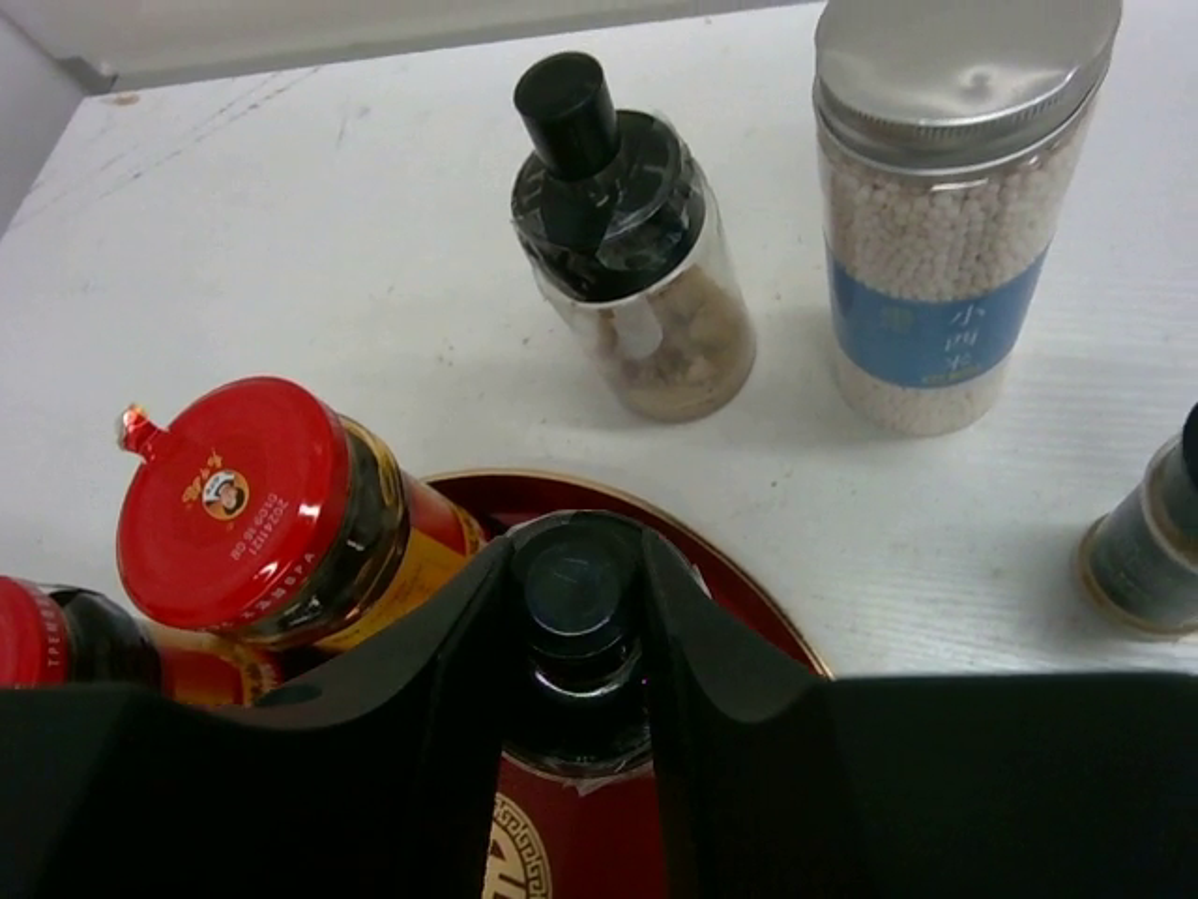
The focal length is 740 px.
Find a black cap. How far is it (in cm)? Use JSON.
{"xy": [564, 102], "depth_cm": 19.1}
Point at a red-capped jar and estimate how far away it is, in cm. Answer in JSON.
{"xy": [276, 529], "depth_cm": 16.9}
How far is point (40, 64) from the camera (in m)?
0.613
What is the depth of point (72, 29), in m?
0.578
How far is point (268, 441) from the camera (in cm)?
18.0
